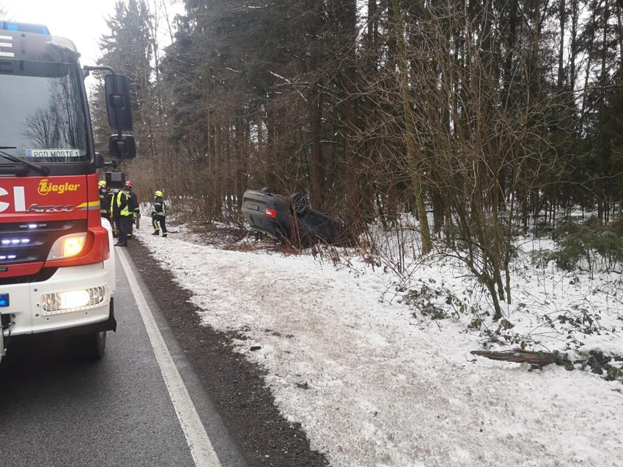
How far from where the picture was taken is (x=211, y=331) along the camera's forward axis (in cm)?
525

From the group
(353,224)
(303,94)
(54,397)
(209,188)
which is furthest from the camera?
(209,188)

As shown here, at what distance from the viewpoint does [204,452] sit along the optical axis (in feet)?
9.55

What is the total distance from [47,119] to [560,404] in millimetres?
4730

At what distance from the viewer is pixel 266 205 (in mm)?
11595

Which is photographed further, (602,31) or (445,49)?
(602,31)

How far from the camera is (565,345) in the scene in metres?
4.39

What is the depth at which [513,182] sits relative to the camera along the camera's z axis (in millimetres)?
5309

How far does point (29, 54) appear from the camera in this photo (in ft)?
12.0

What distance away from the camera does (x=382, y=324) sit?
5.48 metres

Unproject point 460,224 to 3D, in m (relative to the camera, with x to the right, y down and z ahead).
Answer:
(1.90, -0.12, 5.60)

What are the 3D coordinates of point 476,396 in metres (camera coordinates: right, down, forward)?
(1.37, 1.36, 3.64)

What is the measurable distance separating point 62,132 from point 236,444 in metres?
2.83

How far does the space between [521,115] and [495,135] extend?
1.22 feet

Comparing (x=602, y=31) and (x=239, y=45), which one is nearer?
(x=239, y=45)

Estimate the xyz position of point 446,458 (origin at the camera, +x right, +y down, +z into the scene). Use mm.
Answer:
(875, 1463, 2845)

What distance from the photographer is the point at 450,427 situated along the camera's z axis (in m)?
3.20

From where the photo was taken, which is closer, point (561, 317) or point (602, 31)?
point (561, 317)

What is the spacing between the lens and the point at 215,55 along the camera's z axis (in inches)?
658

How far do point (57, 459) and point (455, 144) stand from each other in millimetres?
4760

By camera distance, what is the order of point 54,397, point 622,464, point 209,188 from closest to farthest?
point 622,464 < point 54,397 < point 209,188

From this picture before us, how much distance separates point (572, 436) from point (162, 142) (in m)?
28.9

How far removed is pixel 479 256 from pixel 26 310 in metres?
4.94
